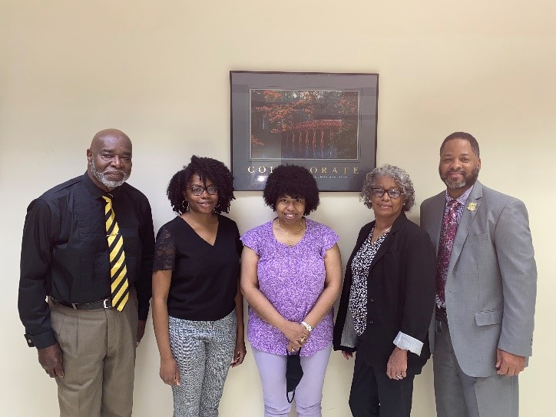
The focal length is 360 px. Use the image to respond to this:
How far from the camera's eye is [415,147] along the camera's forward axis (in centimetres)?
222

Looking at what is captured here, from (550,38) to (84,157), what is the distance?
9.55 feet

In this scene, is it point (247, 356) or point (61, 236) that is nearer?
point (61, 236)

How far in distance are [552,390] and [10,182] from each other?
143 inches

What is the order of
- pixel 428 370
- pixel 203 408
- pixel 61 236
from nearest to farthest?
pixel 61 236 < pixel 203 408 < pixel 428 370

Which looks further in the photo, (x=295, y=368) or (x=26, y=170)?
(x=26, y=170)

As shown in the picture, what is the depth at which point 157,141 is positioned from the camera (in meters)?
2.14

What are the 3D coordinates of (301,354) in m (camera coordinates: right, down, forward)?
(0.12, 0.74, 1.81)

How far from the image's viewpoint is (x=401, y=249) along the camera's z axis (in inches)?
65.1

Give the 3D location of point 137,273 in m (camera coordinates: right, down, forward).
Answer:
(-0.72, 0.33, 1.82)

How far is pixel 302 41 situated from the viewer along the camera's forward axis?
7.02ft

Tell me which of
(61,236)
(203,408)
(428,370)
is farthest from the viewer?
(428,370)

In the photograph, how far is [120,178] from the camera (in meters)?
1.67

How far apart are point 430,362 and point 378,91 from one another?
5.62 feet

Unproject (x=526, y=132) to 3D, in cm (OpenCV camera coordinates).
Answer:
(155, -47, 223)

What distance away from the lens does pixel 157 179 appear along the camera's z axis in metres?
2.16

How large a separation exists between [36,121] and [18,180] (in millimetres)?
359

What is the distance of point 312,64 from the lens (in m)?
2.16

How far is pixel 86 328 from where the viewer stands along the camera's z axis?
1.68 metres

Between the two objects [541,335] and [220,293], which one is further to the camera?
[541,335]

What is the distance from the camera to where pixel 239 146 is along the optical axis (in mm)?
2146

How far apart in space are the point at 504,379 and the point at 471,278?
20.7 inches

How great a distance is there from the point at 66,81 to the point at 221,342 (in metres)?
1.72
